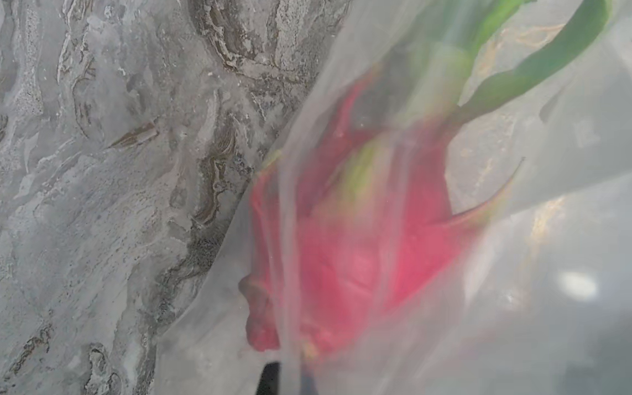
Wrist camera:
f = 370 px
What's the z-distance of the point at 610,47 from the camera in cm? Return JSON. Answer: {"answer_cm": 23.8}
From where the camera stands, is the point at 290,5 or the point at 75,346 closer? Return JSON. Answer: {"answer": "point at 290,5"}
Tell me the distance from the viewpoint to the point at 177,325. (in cm) Return JSON. Answer: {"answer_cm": 31.9}
Find the real distance, not the image one, between the point at 102,156 and the point at 290,5. (in cm) Return JSON. Answer: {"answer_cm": 20.2}
Estimate how far from the lens the point at 68,35 is. (in cm) Return JSON. Answer: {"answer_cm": 30.7}
What is the depth value of the point at 94,33 in cm? Return JSON. Answer: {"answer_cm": 30.3}
How far off is the point at 102,156 from whoever took this picture in cm? Return JSON. Answer: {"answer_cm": 31.5}
